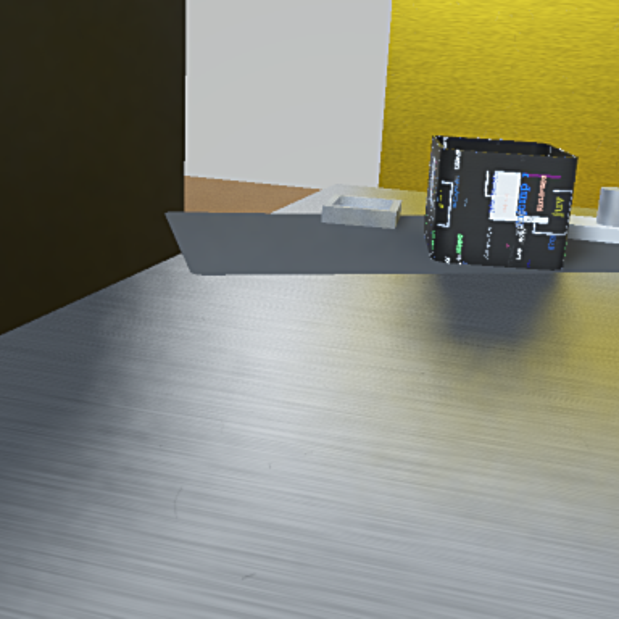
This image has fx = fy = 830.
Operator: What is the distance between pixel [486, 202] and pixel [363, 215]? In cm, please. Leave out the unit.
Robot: 16.3
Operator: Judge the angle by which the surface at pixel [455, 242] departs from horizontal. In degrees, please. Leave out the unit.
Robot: 90
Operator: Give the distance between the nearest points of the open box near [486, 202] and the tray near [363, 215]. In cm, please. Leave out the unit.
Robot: 2.6
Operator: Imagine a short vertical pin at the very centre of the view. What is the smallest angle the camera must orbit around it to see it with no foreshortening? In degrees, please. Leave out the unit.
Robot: 16
